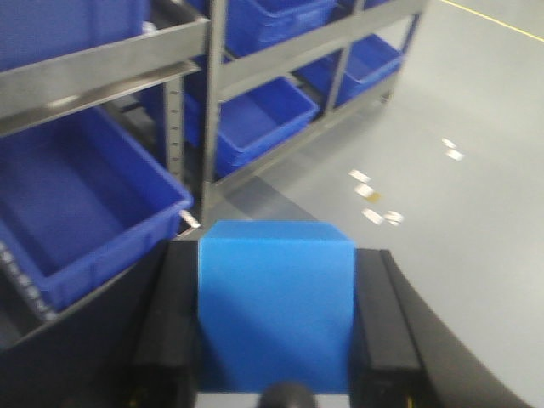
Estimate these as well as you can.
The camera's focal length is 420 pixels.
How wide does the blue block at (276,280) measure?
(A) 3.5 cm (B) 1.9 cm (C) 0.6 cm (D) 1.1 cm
A
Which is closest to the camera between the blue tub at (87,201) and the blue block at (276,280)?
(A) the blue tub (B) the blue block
B
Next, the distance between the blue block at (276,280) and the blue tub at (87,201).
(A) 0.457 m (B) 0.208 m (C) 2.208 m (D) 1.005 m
D
